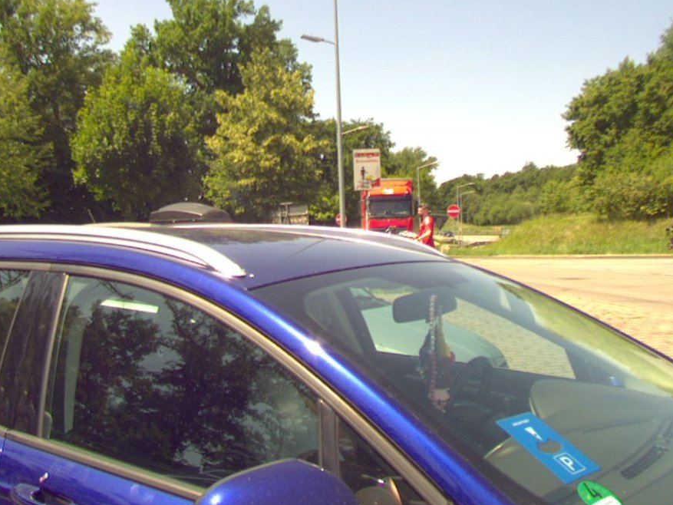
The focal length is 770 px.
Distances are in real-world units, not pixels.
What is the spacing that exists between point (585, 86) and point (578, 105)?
336cm

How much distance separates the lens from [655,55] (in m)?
51.9

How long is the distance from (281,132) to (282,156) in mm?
751

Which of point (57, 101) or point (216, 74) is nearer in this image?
point (57, 101)

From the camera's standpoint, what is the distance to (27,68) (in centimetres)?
4308

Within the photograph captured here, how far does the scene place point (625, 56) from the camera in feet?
167

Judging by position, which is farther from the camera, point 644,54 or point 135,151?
point 644,54

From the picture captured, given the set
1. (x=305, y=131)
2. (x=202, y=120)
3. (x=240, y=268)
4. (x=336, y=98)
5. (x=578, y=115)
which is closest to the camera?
(x=240, y=268)

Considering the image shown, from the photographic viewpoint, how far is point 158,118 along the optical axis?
1357 inches

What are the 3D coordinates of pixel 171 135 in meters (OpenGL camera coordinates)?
(-7.55, 5.19, -34.04)

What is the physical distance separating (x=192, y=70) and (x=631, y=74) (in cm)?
3646

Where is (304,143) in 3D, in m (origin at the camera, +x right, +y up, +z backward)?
(-1.04, 3.24, -23.37)

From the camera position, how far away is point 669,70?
5135 cm

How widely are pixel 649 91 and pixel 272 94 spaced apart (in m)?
31.6

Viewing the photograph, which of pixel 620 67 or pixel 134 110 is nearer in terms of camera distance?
pixel 134 110

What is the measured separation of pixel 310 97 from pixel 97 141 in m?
13.5

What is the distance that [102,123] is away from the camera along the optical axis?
3384 cm

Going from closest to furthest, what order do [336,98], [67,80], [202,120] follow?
[336,98] → [67,80] → [202,120]

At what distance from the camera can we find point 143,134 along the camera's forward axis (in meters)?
33.8

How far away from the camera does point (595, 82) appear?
52.8 metres

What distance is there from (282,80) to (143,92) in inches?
468

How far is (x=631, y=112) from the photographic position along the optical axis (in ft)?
160

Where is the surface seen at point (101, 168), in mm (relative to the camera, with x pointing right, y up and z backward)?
(-10647, 3706, -33464)
